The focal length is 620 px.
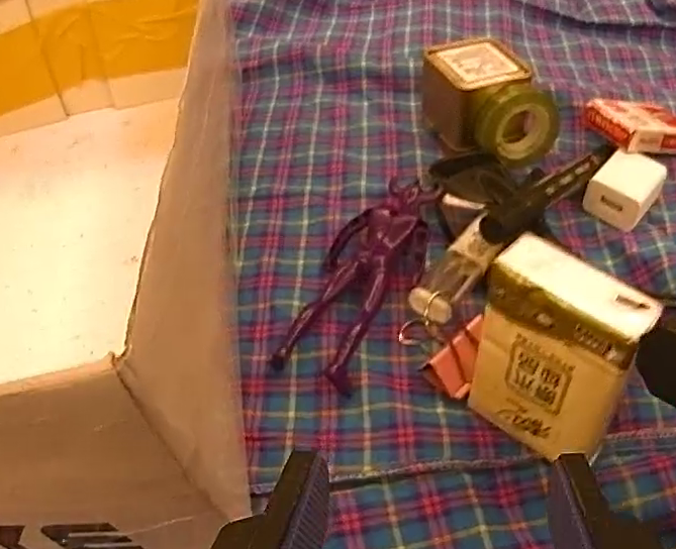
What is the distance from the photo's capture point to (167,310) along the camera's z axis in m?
0.142

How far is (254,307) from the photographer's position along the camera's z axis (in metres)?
0.277

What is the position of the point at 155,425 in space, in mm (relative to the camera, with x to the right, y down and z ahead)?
(-40, 32, 129)

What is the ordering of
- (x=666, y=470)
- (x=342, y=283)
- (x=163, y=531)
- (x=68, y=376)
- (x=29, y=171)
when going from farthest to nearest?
1. (x=29, y=171)
2. (x=342, y=283)
3. (x=666, y=470)
4. (x=163, y=531)
5. (x=68, y=376)

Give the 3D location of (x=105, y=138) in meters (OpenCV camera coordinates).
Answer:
(-0.148, -0.085, 0.368)

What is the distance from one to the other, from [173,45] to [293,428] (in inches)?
10.04

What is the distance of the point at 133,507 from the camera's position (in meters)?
0.160

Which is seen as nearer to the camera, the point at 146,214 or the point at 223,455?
the point at 223,455

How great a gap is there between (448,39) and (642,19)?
158 mm

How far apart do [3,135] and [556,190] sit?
0.358 m

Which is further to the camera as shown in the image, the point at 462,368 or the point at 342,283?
the point at 342,283

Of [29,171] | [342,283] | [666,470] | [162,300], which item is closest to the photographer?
[162,300]

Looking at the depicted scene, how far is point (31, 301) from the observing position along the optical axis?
0.944 feet

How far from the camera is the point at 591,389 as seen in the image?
7.04 inches

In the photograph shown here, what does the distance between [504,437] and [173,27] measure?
30.1 cm

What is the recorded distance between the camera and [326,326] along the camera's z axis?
0.873 feet

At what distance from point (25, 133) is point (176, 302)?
30.8 cm

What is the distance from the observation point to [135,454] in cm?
13.7

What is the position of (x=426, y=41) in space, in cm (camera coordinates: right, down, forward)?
(5.8, -16.3, 41.1)

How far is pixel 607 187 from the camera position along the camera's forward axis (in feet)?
0.924

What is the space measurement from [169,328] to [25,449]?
46mm

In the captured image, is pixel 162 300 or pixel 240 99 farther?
pixel 240 99

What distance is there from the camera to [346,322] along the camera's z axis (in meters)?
0.267
